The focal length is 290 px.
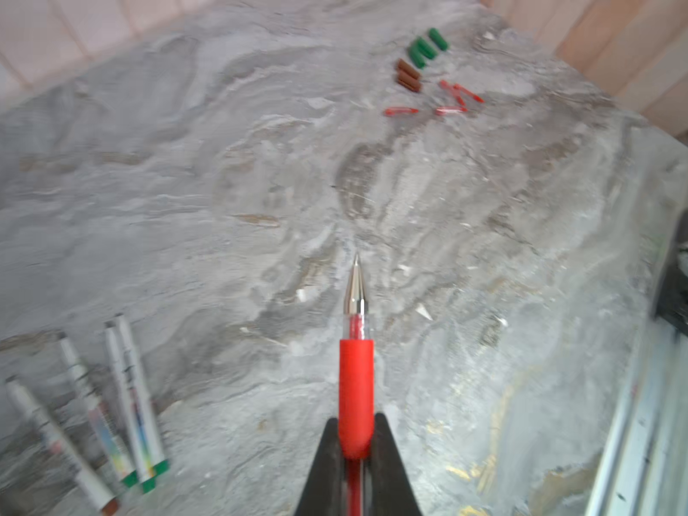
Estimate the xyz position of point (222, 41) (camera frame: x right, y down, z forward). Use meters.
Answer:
(-0.168, -0.282, 0.419)

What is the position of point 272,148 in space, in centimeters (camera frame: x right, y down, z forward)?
(-8.7, -12.4, 36.2)

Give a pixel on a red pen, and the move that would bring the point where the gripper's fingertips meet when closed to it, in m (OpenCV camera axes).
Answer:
(355, 379), offset (0.001, -0.019, -0.005)

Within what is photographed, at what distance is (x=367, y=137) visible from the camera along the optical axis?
0.389 metres

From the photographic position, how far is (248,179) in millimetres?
342

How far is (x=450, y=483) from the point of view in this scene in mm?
253

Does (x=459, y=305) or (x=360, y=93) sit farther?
(x=360, y=93)

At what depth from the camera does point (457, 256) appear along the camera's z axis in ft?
1.115

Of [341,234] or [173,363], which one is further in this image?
[341,234]

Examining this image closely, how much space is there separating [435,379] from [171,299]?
268 mm

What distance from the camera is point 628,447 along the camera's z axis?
283 mm

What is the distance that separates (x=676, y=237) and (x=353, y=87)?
1.648 feet

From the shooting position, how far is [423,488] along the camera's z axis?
0.249m

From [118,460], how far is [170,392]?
5.3 centimetres

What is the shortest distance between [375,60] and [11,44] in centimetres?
43.6

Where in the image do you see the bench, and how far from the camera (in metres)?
(218, 201), 0.327 metres

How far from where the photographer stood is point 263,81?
1.320 ft

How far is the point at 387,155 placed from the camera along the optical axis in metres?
0.383

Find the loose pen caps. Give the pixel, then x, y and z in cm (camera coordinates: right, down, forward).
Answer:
[400, 110], at (8.1, -19.3, 41.1)

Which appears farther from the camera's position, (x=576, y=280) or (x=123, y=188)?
(x=576, y=280)
